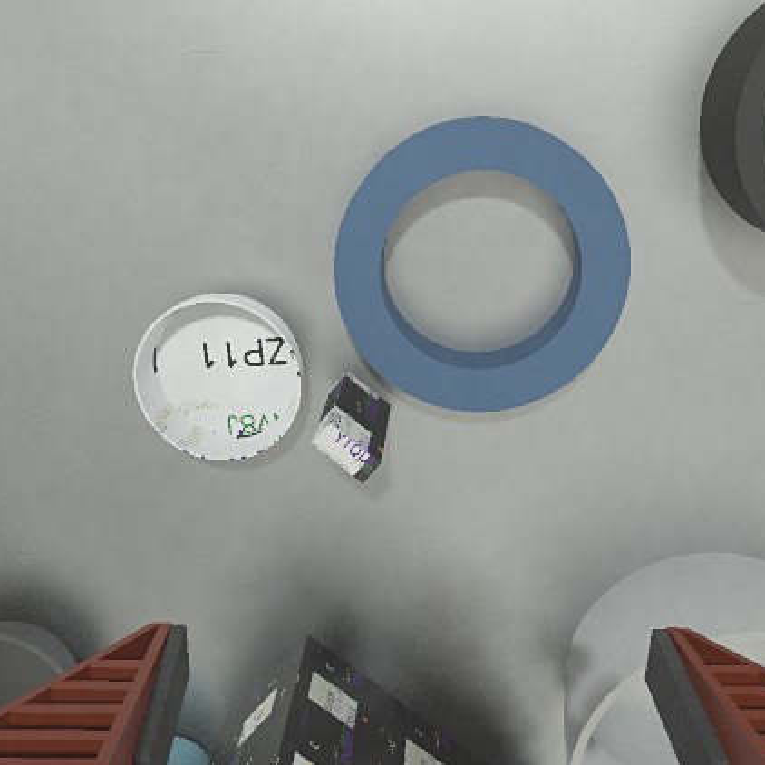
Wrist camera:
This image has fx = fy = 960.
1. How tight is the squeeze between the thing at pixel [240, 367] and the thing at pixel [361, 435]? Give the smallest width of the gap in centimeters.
1.0 cm
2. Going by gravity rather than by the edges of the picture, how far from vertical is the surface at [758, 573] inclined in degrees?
7 degrees
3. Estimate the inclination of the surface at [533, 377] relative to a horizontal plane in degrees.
0 degrees
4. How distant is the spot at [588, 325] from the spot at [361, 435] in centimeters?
9.6 cm
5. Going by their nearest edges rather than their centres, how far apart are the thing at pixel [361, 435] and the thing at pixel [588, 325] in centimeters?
1.4 cm
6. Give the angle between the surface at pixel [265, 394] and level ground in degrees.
0 degrees
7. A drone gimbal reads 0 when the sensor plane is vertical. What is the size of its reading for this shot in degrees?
71 degrees
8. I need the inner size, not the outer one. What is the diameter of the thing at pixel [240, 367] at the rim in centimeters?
6.6 cm
